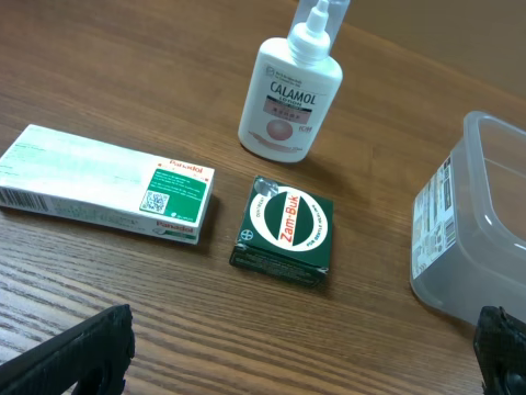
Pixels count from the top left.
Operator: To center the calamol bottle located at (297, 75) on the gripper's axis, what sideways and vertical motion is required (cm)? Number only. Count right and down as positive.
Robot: -0.6, -4.1
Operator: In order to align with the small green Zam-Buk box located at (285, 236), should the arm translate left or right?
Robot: left
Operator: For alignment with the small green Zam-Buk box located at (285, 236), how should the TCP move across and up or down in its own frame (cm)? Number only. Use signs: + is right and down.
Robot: -1.3, 5.2
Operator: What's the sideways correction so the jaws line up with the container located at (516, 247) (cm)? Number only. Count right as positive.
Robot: 10.6
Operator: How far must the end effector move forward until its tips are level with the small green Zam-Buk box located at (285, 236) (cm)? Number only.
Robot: 12.7
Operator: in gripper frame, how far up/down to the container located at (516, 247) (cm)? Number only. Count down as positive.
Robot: 2.8
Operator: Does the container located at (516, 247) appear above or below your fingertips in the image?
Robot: above
